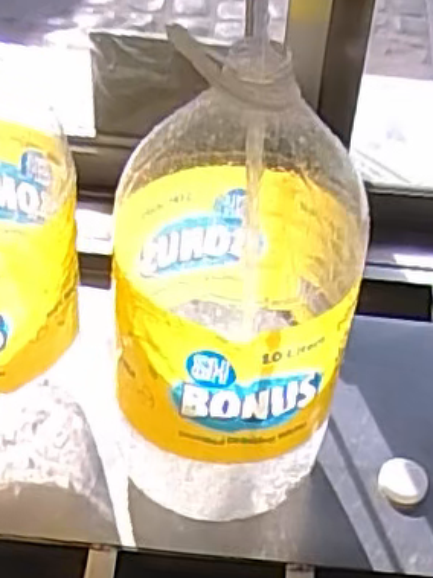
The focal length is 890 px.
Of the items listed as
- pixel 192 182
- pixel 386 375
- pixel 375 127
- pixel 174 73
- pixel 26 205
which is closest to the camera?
pixel 192 182

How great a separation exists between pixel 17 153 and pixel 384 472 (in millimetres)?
471

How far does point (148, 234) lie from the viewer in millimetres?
826

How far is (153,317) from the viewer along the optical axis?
66.1 centimetres

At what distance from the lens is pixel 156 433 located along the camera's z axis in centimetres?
74.7

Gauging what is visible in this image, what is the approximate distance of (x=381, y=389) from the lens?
98.2 centimetres

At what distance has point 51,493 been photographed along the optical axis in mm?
850

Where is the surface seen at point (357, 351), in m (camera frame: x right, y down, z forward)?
(0.163, 0.072, 1.021)

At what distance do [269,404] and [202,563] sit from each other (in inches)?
7.65

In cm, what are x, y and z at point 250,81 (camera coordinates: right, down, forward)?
(2.3, -13.8, 59.5)

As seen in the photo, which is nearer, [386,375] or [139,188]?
[139,188]

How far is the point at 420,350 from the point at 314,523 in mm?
279

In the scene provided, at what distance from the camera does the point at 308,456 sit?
32.23 inches

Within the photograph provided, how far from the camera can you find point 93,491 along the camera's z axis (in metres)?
0.848

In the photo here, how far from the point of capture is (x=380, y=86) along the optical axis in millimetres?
1490

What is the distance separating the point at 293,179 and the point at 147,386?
0.754ft

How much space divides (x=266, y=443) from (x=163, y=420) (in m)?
0.087

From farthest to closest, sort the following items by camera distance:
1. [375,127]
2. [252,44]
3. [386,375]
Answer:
[375,127] → [386,375] → [252,44]

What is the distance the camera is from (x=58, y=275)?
0.752 meters

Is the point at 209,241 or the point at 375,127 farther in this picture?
the point at 375,127

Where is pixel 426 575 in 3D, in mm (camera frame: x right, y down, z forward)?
(193, 264, 806)

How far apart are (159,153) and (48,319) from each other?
191mm

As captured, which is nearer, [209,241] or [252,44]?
[252,44]
